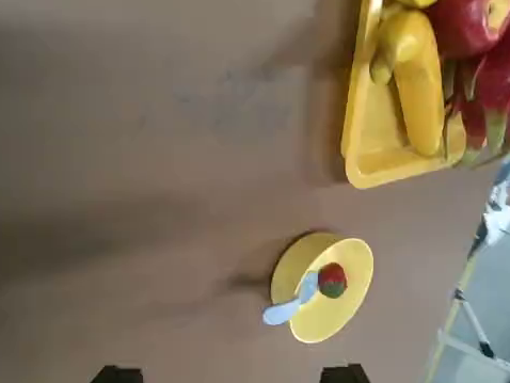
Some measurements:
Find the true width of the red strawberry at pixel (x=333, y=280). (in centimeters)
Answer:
3.2 cm
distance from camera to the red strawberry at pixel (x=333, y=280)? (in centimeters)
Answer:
44.3 cm
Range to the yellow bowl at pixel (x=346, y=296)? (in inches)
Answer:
18.0 in
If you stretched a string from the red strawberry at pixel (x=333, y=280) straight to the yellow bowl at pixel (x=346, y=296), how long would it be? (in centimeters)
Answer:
3.0 cm
